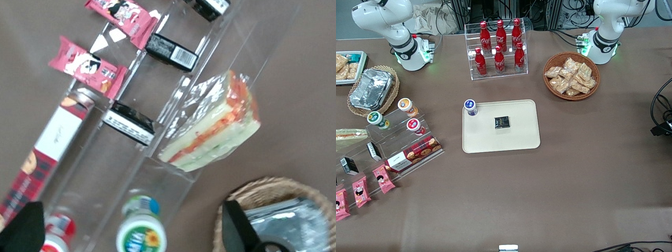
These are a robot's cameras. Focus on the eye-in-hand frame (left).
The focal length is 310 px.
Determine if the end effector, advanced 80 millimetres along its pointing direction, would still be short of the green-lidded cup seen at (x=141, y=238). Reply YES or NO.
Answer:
YES
